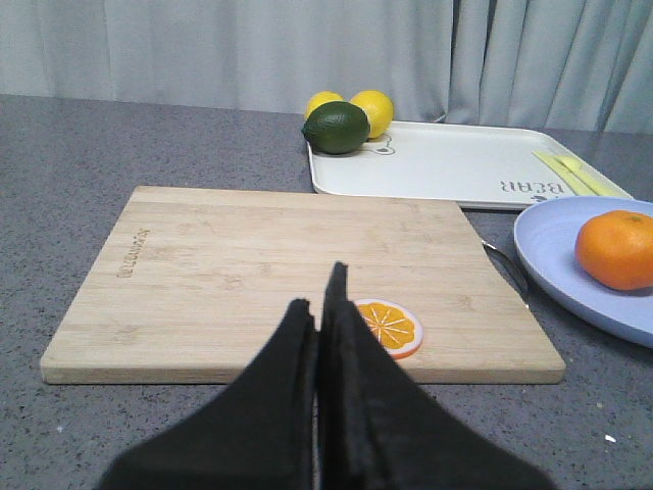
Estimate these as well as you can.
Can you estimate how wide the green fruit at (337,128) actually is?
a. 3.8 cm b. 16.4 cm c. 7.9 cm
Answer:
c. 7.9 cm
